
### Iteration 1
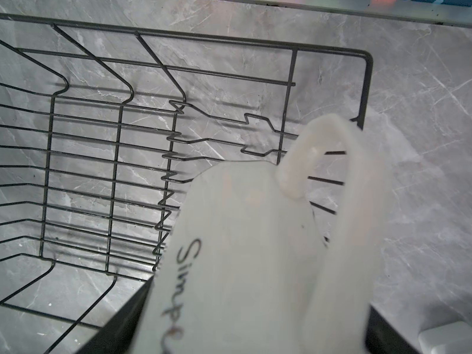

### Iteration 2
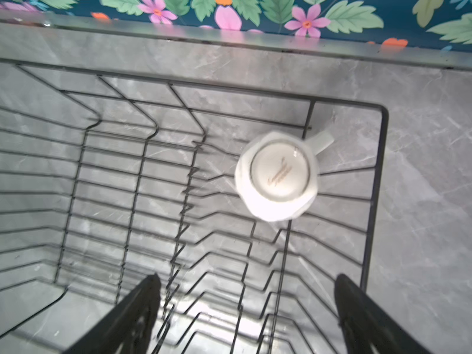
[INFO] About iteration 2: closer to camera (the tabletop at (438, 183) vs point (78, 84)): The tabletop at (438, 183).
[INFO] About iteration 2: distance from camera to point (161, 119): 12.7 in.

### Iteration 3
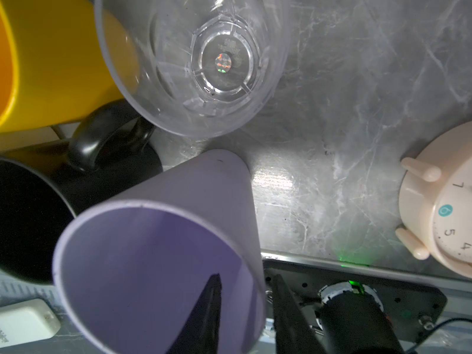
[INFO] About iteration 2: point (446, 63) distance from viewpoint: 10.1 in.
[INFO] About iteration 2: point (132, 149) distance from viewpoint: 13.0 in.
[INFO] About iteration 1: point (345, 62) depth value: 10.1 in.
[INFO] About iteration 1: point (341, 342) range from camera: 2.1 in.
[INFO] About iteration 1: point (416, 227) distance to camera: 10.2 in.
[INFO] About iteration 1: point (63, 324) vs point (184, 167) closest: Point (184, 167).
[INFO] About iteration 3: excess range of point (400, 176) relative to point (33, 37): 3.5 in.
